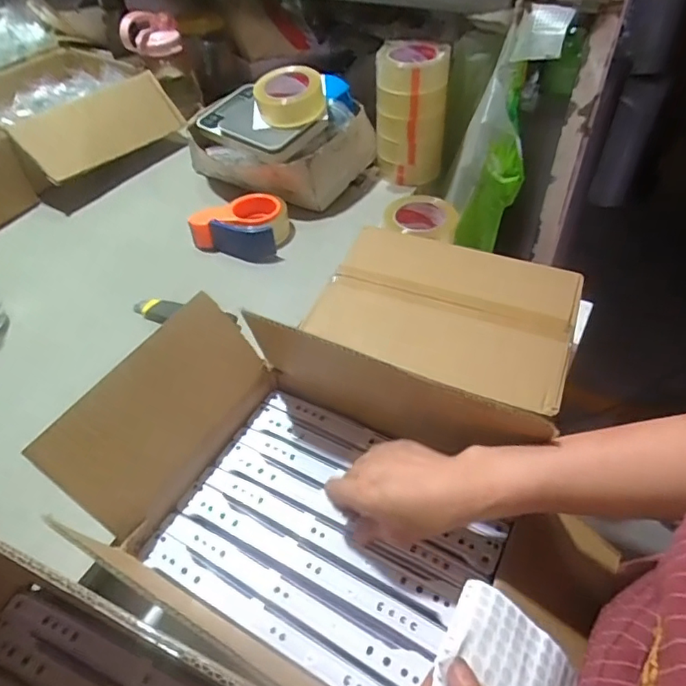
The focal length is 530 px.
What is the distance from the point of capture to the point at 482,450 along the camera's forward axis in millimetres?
438

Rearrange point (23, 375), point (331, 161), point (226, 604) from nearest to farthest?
1. point (226, 604)
2. point (23, 375)
3. point (331, 161)

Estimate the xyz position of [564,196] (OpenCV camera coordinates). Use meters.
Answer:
(0.369, -0.244, 0.875)

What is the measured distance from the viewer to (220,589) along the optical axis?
0.479 meters

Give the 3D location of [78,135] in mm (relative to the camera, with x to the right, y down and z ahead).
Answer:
(-492, -386, 976)

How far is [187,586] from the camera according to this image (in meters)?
0.481

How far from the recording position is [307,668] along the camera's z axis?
431mm

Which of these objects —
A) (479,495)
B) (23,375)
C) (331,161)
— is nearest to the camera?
(479,495)

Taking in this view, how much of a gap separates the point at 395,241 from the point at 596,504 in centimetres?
46.2

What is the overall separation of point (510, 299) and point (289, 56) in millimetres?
1015

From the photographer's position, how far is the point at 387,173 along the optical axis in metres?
0.945

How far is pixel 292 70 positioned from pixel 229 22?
58.1 cm

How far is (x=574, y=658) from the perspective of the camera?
0.422m

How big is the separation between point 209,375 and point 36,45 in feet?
3.477

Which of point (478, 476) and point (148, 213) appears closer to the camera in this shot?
point (478, 476)

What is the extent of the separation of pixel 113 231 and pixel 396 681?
0.789 metres

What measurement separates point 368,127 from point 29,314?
61.7 centimetres

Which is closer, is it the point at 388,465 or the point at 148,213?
the point at 388,465

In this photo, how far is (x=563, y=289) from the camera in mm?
677

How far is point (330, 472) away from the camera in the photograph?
0.555 metres

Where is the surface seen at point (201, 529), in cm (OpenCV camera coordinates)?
(-14.0, 18.4, 51.8)

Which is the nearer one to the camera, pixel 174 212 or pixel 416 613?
pixel 416 613

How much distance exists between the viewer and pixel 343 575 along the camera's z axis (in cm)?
48.1
